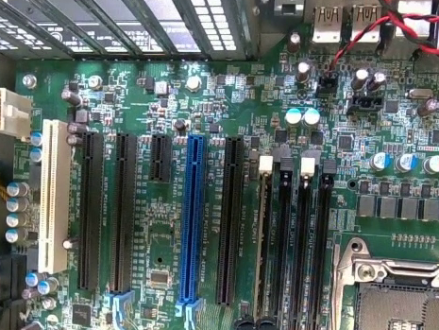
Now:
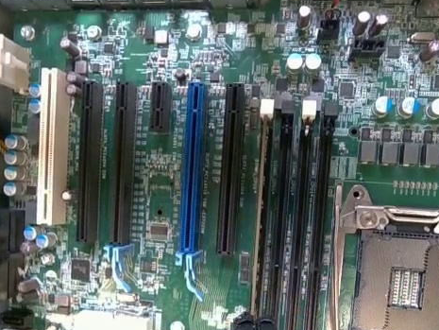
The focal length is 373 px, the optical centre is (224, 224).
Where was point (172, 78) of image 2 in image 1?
[172, 128]
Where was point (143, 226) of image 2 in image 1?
[143, 273]
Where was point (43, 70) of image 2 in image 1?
[45, 121]
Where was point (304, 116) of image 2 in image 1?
[303, 173]
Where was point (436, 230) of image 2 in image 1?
[434, 283]
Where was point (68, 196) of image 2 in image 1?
[69, 244]
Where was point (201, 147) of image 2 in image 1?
[201, 197]
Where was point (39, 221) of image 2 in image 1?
[40, 269]
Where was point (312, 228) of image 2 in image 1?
[310, 279]
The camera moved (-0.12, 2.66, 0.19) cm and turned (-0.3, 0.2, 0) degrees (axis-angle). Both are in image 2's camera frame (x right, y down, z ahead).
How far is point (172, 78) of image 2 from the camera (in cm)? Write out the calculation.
In image 1: (172, 128)
Lens distortion: small
Without the rotation = (172, 128) rotated by (0.3, -0.2, 0) degrees = (171, 126)
Parallax in y = 126 - 78 = 48 px
Pixels from centre = 126 - 224 = -98 px
Depth = (focal length * move down - pixels from centre * move ahead) / parallax = (373 * 2.66 - (-98) * 0.19) / 48 = (992.18 - (-18.62)) / 48 = 1010.8 / 48 = 21.1 cm
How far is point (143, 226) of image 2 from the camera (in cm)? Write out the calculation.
In image 1: (143, 273)
Lens distortion: small
Without the rotation = (143, 273) rotated by (0.3, -0.2, 0) degrees = (142, 271)
Parallax in y = 271 - 226 = 45 px
Pixels from centre = 271 - 224 = 47 px
Depth = (focal length * move down - pixels from centre * move ahead) / parallax = (373 * 2.66 - 47 * 0.19) / 45 = (992.18 - 8.93) / 45 = 983.25 / 45 = 21.9 cm
